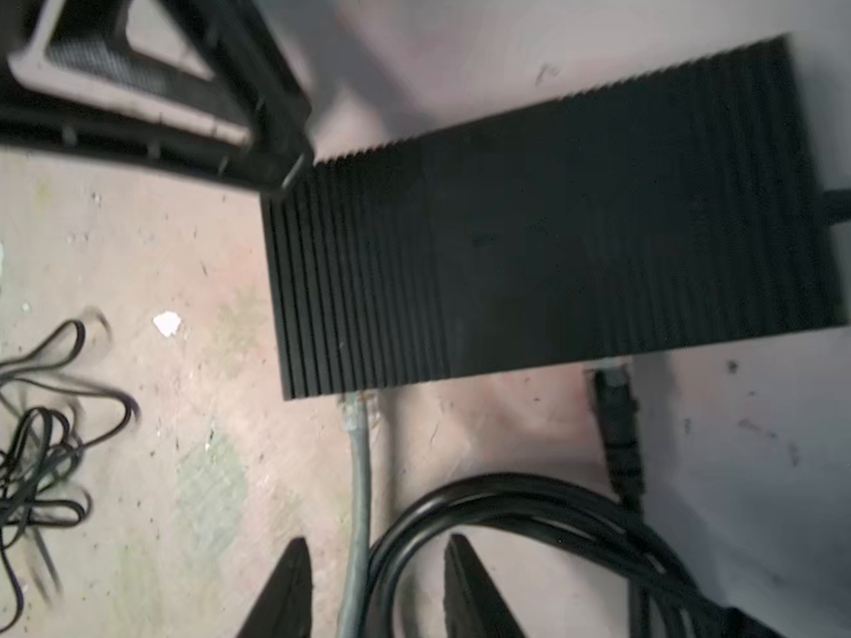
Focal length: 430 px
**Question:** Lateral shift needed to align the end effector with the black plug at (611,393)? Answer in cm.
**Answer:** right: 6.7 cm

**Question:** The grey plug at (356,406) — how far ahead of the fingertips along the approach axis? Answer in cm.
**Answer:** 5.1 cm

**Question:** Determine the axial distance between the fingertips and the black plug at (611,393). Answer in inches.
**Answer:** 1.3 in

